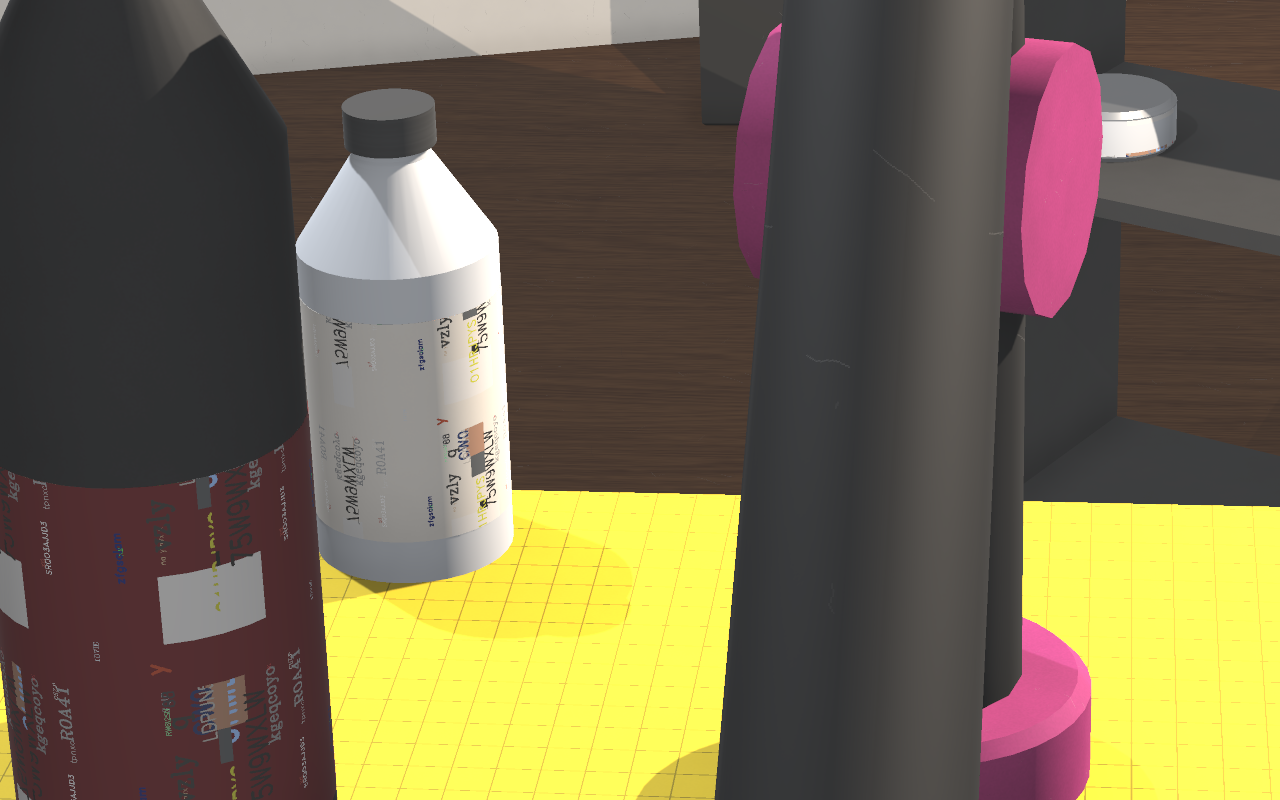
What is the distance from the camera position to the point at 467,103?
4.333 m

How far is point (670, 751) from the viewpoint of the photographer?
3.751ft

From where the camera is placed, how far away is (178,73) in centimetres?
94.0

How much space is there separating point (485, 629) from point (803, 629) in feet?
1.303

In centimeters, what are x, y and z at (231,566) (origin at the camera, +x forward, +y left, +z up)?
(98.1, 10.6, -4.3)

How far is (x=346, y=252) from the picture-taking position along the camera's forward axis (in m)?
1.212

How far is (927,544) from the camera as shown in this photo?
0.845m

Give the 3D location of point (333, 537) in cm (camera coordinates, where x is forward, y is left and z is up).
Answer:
(125.8, 10.2, -4.6)

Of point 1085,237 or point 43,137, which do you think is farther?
point 1085,237

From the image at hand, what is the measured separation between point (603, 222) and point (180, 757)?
3.000 m

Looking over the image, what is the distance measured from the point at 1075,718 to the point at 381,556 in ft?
0.876

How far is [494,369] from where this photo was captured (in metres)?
1.241

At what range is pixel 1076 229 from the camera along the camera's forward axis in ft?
3.447

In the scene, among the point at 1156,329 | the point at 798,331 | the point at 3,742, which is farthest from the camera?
the point at 1156,329

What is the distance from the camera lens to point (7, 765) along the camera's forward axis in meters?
1.149

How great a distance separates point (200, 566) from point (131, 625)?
24mm

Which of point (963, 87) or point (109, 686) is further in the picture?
point (109, 686)
